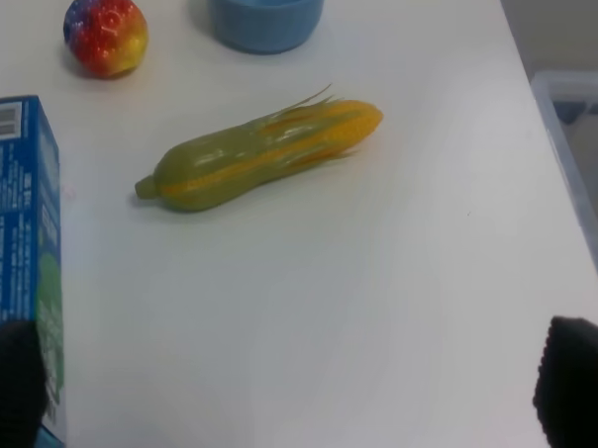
fingertips—the blue box at (x=14, y=241) distance?
28.2 cm
